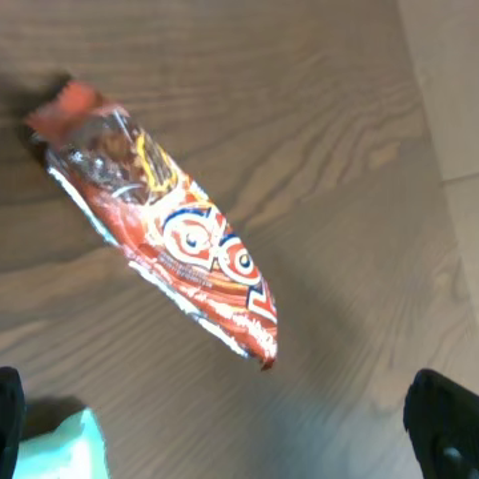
The bar seen at [181, 246] — depth?
Roughly 200 millimetres.
aligned with the bar seen at [181, 246] within 40 millimetres?
Yes.
